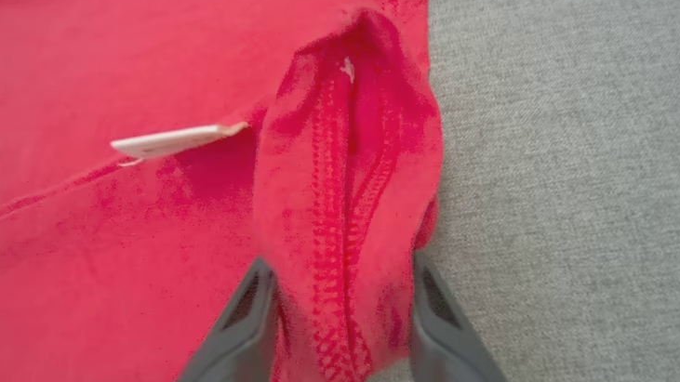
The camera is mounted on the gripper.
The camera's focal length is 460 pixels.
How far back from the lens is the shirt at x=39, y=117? about 209mm
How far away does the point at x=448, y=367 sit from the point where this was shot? about 74mm
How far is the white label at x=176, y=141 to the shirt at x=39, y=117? about 101mm
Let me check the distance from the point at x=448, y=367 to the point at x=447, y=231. about 63mm
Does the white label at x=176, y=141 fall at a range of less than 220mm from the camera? yes
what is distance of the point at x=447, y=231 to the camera about 133mm
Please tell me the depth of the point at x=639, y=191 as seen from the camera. about 124mm
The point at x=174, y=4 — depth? about 229mm
